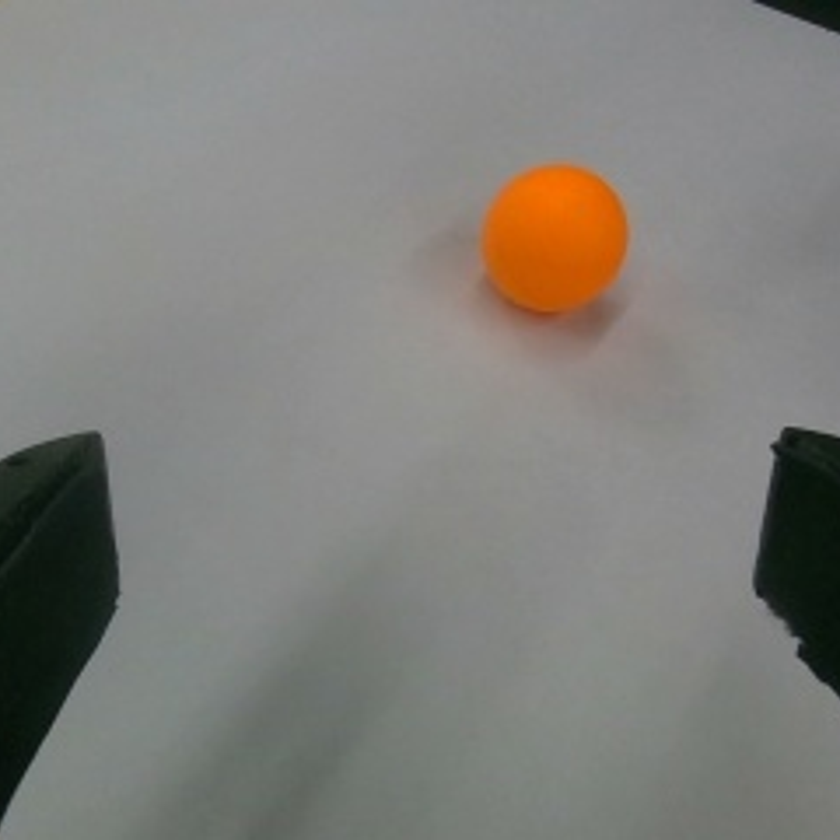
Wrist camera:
Could you estimate how far the orange ball is from the camera, in cm? Format: JSON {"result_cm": 19.6}
Give me the width of the orange ball, please. (in cm) Format: JSON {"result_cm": 3.7}
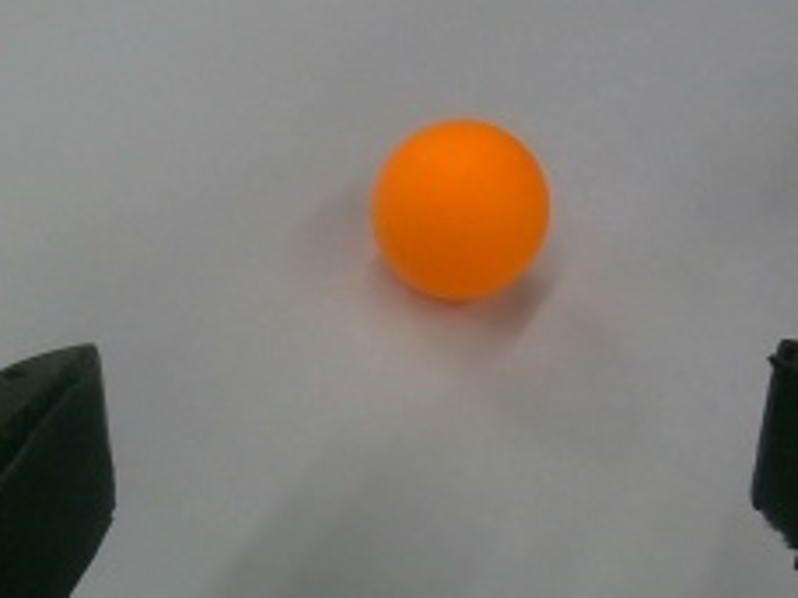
Could you estimate how far the orange ball is from the camera, in cm? Format: JSON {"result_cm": 15.5}
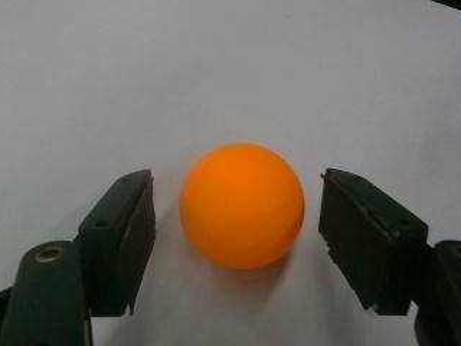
Could you estimate how far the orange ball is from the camera, in cm? Format: JSON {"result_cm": 8.5}
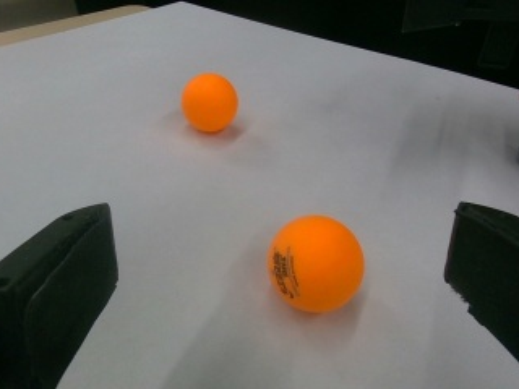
Could you estimate how far the orange ping-pong ball at (315, 261) is from the camera, in cm? Format: JSON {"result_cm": 13.1}
